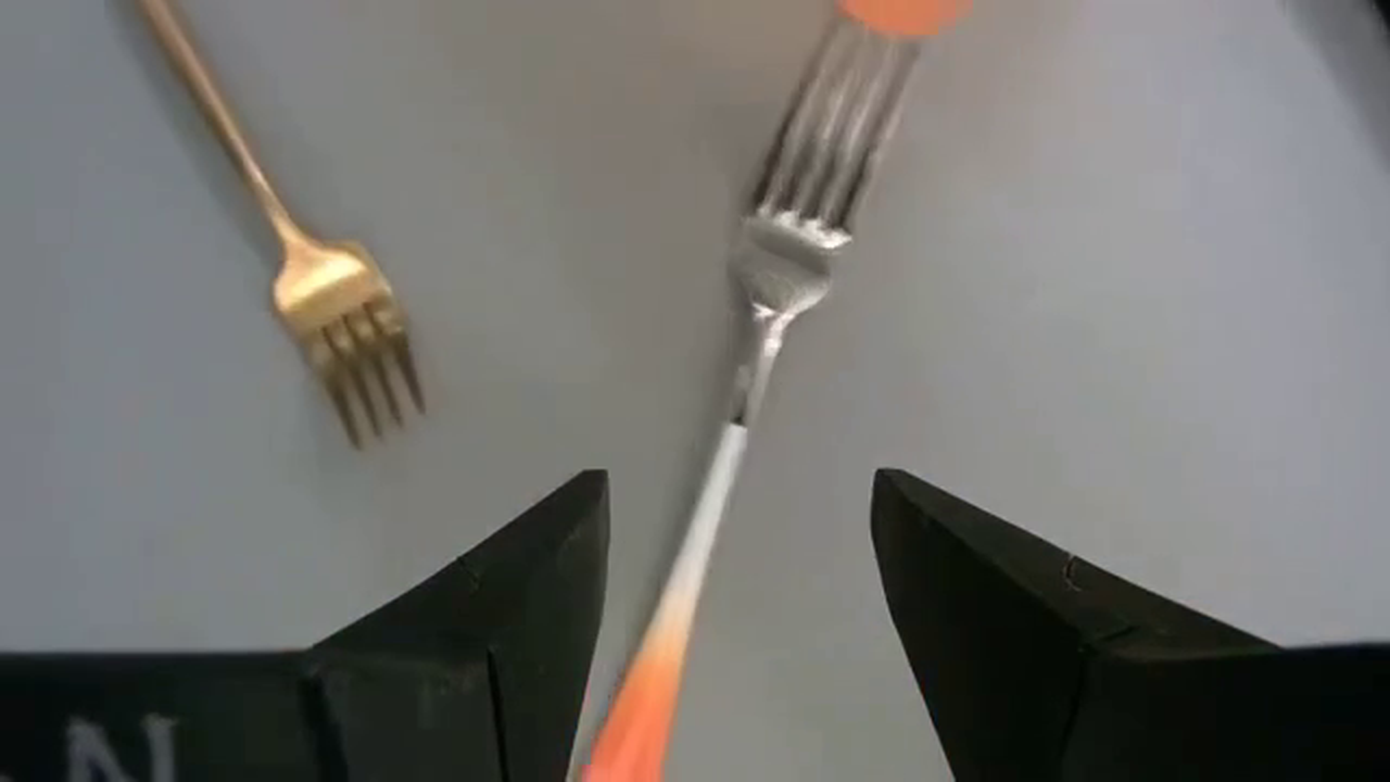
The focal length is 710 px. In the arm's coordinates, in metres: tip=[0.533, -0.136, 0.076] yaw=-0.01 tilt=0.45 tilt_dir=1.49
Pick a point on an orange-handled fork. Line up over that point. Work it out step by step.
Orange-handled fork: pixel (748, 372)
Going straight down, the gripper lands at: (724, 480)
Error right in the picture ≈ 0.006 m
Error up in the picture ≈ 0.026 m
Picture right, in the arm's axes = (cos(yaw), sin(yaw)) = (cos(-0.01), sin(-0.01)) = (1.000, -0.010)
Picture up, in the arm's axes = (-sin(yaw), cos(yaw)) = (0.010, 1.000)
Move = error right * picture right + error up * picture up = 0.006 * (1.000, -0.010) + 0.026 * (0.010, 1.000) = (0.006, 0.026) m
Goal = tip + move = (0.533, -0.136) + (0.006, 0.026) = (0.539, -0.110) m
Distance to move = sqrt(0.006^2 + 0.026^2) = 0.027 m
Lined up to begin with (within 0.02 m)? 0.027 >= 0.02, so no
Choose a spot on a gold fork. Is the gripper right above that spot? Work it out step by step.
Gold fork: pixel (326, 283)
Going straight down, the gripper lands at: (724, 480)
Error right in the picture ≈ -0.094 m
Error up in the picture ≈ 0.046 m
Picture right, in the arm's axes = (cos(yaw), sin(yaw)) = (cos(-0.01), sin(-0.01)) = (1.000, -0.010)
Picture up, in the arm's axes = (-sin(yaw), cos(yaw)) = (0.010, 1.000)
Move = error right * picture right + error up * picture up = -0.094 * (1.000, -0.010) + 0.046 * (0.010, 1.000) = (-0.094, 0.047) m
Goal = tip + move = (0.533, -0.136) + (-0.094, 0.047) = (0.439, -0.089) m
Distance to move = sqrt((-0.094)^2 + 0.047^2) = 0.105 m
Lined up (within 0.02 m)? 0.105 >= 0.02, so no
